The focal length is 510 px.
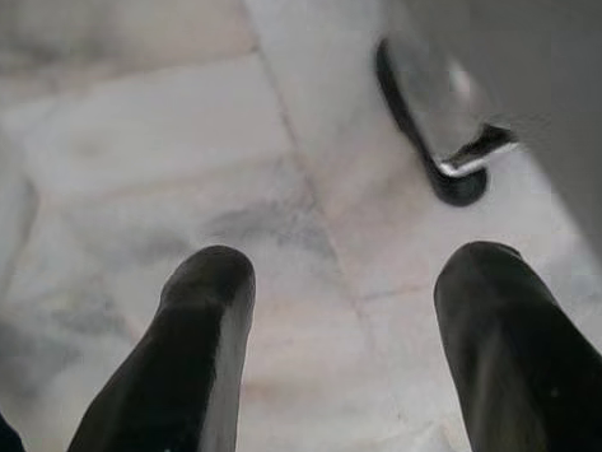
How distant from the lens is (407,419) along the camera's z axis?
0.601 metres

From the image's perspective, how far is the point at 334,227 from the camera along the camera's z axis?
0.561m

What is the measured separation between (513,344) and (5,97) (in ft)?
2.030

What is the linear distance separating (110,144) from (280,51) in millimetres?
208

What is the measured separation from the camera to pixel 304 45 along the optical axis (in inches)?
20.56

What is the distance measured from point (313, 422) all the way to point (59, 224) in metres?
0.379

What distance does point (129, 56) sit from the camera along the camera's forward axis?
0.538 m

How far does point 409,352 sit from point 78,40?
491mm

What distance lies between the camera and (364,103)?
1.740 feet

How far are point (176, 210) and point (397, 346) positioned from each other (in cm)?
29.5

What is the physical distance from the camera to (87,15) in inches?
20.98

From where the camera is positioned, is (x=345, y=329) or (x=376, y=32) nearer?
(x=376, y=32)

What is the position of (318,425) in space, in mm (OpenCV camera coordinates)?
(23, 246, 613)

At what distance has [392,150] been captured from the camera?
539 mm

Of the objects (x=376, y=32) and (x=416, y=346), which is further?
(x=416, y=346)

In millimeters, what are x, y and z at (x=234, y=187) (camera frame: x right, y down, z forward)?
(-71, -40, 560)

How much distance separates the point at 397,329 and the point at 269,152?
9.66 inches

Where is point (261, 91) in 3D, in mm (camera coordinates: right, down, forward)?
(-40, -138, 536)

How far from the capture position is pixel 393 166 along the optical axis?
1.779 ft

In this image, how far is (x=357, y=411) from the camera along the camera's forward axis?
60.4 centimetres
